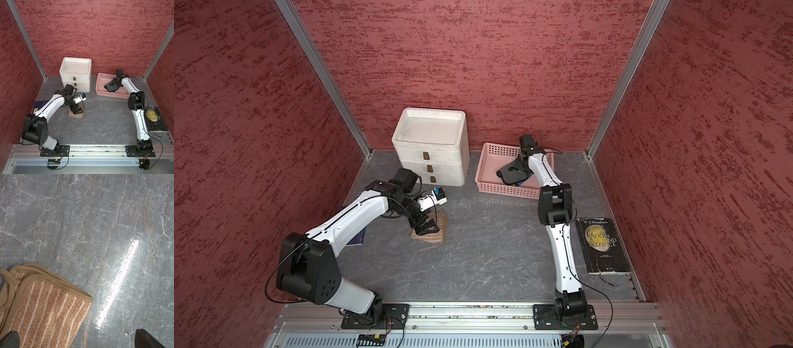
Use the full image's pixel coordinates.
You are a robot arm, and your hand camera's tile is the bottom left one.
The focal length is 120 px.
**Question:** I want to know how far the point at <141, 294> is from the camera.
**Answer:** I'd estimate 9 inches.

**Question:** Now find how far the point at <124, 284> is from the dishcloth @ <47, 318>.
**Answer:** My estimate is 6 inches.

**Question:** Depth reading at the point at <83, 296>?
**Answer:** Maybe 7 inches.

**Question:** From this vantage point, how far off is the point at <124, 284>?
**Answer:** Approximately 9 inches.

